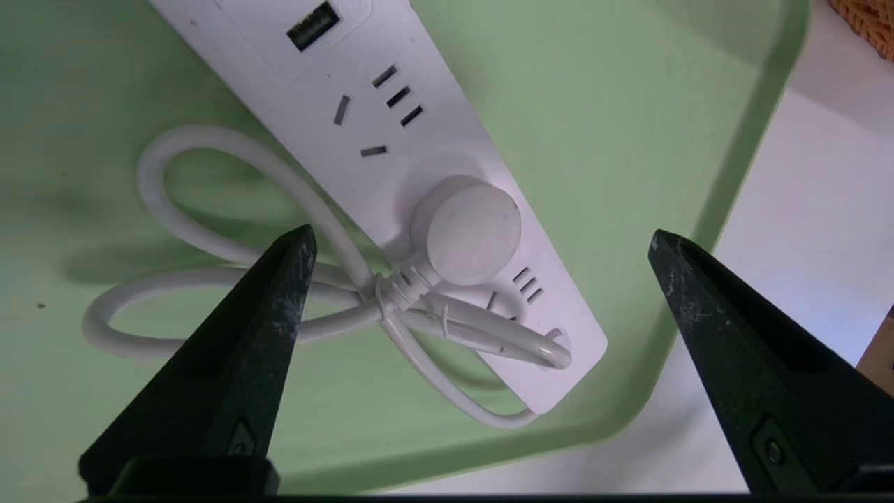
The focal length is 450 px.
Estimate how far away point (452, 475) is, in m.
0.233
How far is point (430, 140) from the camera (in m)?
0.129
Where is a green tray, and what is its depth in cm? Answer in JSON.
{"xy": [622, 89], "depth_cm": 19.6}
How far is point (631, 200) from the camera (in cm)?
22.5
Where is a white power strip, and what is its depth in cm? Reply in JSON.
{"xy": [355, 96], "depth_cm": 11.5}
